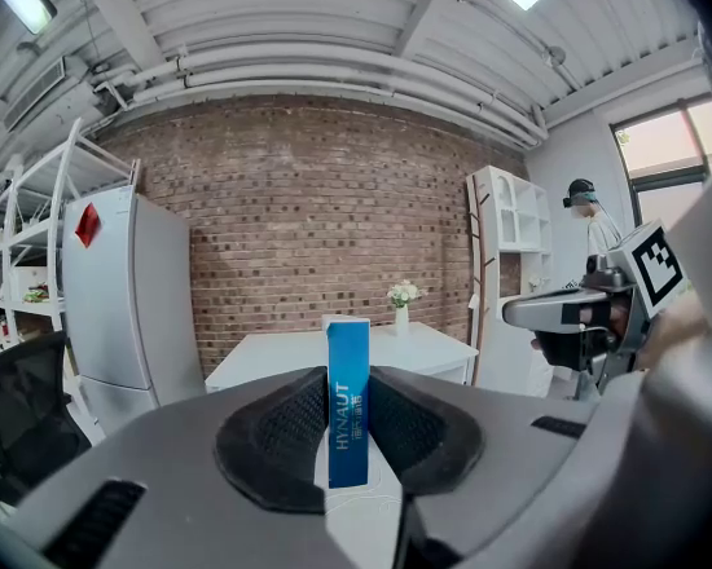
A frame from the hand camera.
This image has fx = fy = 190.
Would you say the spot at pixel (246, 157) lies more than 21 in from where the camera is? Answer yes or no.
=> yes
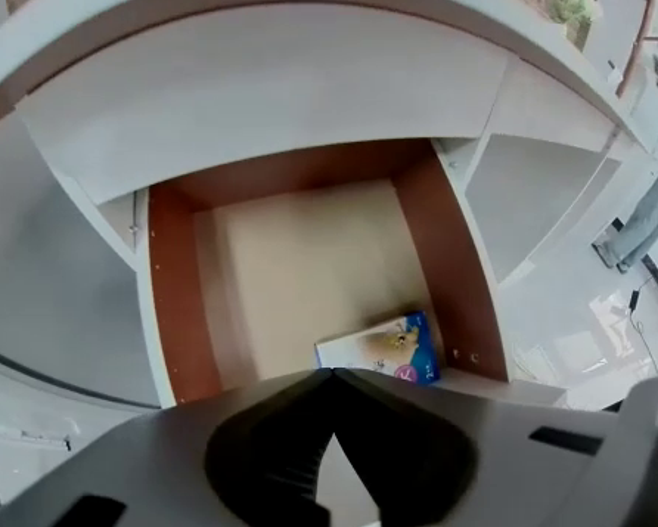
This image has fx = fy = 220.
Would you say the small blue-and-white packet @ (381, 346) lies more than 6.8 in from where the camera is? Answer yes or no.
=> yes
